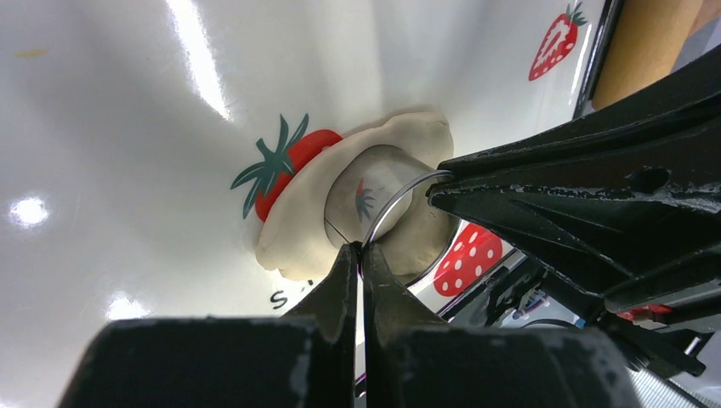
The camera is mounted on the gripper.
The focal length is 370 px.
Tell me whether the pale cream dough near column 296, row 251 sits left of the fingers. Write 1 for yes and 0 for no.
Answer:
1
